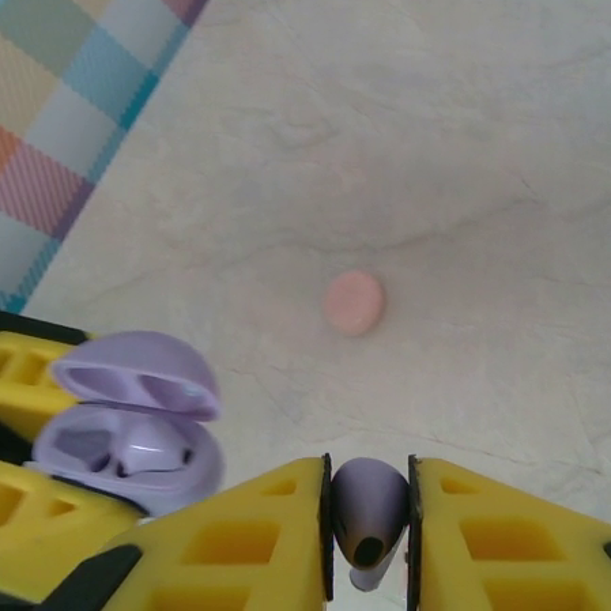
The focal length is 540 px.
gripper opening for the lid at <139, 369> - 2.1 centimetres.
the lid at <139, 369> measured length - 4.2 centimetres.
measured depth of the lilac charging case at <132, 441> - 13.3 centimetres.
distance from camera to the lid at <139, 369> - 13.5 centimetres.
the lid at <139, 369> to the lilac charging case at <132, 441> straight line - 1.8 centimetres.
